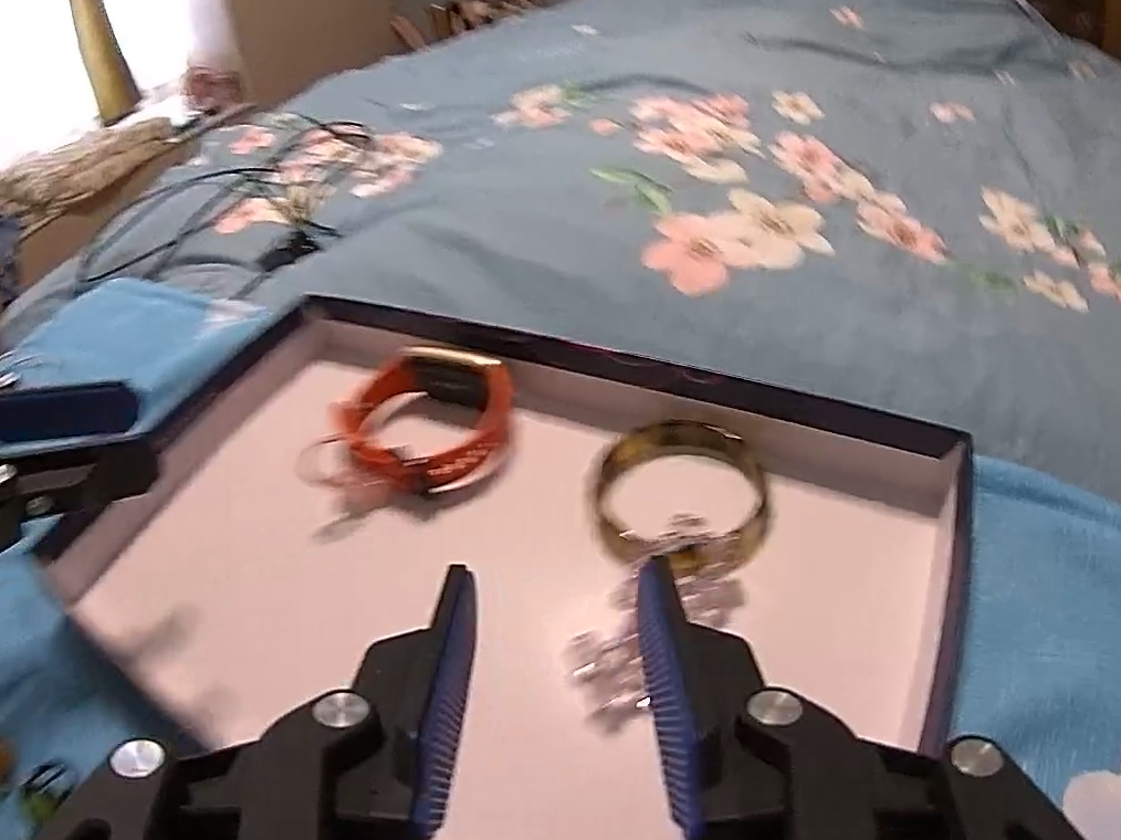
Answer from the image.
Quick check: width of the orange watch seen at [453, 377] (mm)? Just about 67 mm.
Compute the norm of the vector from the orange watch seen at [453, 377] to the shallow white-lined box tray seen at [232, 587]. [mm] They're about 120 mm apart.
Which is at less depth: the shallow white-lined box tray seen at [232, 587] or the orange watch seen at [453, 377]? Pretty sure it's the shallow white-lined box tray.
